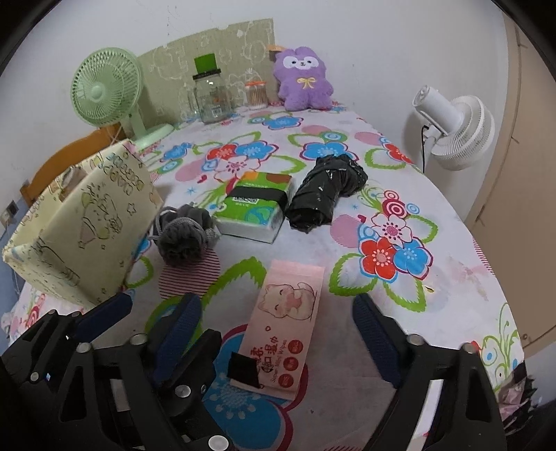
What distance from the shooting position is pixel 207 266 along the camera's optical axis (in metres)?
0.17

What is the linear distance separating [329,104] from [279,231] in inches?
16.99

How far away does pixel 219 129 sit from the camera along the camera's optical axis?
16.68 inches

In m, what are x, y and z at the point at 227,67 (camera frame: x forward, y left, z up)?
(0.471, 0.143, 0.501)

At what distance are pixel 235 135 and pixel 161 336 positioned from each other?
15.22 inches

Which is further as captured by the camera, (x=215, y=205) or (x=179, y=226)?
(x=215, y=205)

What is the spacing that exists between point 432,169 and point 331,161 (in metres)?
0.89

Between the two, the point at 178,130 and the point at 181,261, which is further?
the point at 178,130

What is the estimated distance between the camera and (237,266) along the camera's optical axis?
0.556ft

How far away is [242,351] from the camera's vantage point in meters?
0.12

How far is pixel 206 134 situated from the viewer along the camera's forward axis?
413mm

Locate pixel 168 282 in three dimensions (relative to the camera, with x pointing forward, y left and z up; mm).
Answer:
(166, 93, -39)

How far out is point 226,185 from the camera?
25.4cm

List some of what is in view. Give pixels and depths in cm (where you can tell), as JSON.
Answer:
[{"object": "grey mesh bath pouf", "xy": [184, 239]}, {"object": "folded black umbrella", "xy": [323, 188], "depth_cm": 17.5}, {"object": "green tissue pack", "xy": [255, 213], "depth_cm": 17.2}, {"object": "flower-printed tablecloth", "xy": [400, 305], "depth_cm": 12.8}]

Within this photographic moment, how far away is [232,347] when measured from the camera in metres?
0.12

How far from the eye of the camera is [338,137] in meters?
0.32

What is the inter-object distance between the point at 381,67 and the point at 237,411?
0.83 metres
